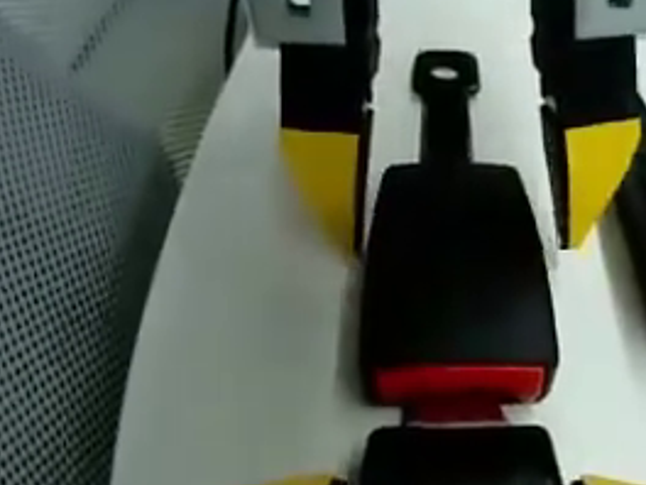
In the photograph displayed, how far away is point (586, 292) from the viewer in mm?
155

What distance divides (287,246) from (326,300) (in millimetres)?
26

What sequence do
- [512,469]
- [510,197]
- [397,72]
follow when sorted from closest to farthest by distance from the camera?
[512,469]
[510,197]
[397,72]

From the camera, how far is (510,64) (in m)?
0.219

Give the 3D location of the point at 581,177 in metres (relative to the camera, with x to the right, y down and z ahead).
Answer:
(0.071, -0.018, 0.130)

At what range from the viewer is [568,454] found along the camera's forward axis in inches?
5.08

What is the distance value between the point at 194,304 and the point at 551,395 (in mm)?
121

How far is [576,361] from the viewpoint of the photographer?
0.471 feet

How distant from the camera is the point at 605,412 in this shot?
133 millimetres

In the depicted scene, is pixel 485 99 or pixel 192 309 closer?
pixel 192 309

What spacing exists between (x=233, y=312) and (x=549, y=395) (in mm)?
105

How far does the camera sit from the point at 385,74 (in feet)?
0.740

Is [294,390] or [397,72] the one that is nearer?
[294,390]

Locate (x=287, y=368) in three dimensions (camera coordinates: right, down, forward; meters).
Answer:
(-0.012, 0.039, 0.159)

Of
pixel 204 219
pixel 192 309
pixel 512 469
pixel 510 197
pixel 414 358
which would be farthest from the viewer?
pixel 204 219

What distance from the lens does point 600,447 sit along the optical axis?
12.8 centimetres

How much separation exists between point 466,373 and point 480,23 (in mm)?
192

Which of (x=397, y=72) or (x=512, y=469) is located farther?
(x=397, y=72)

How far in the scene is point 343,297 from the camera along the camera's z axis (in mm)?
169

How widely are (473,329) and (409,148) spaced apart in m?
0.094

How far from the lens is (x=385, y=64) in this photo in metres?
0.230

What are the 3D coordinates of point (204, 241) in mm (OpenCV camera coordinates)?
(-45, 0, 191)
